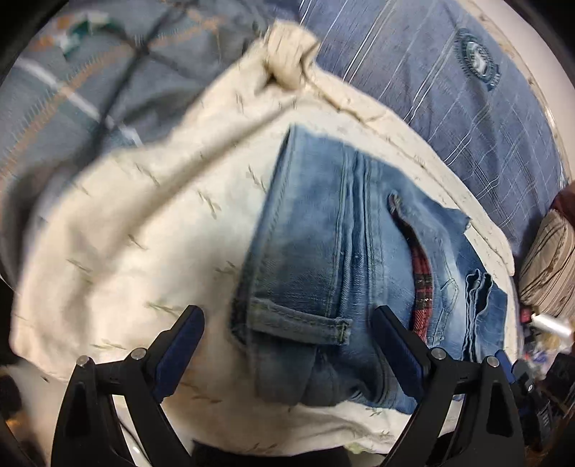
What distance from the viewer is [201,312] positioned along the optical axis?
0.352 feet

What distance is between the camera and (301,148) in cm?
12.6

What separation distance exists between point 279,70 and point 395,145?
22.6 centimetres

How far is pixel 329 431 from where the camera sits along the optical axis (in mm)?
109

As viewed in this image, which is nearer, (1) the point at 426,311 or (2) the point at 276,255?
(2) the point at 276,255

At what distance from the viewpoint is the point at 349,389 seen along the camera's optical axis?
0.296 ft

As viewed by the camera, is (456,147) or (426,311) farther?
(456,147)

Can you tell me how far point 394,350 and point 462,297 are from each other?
21.1 centimetres

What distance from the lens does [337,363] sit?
93 millimetres

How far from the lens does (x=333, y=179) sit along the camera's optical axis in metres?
0.128

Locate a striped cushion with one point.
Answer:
[550, 262]

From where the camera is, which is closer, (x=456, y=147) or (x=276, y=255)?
(x=276, y=255)

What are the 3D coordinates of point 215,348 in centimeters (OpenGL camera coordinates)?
(-4.0, -5.8, -11.2)

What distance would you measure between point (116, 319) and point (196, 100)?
19.9cm

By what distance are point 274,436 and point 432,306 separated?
5.45 inches

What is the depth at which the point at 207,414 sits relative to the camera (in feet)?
0.300

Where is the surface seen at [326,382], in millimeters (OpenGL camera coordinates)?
(18, -61, -85)

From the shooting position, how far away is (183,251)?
127 millimetres
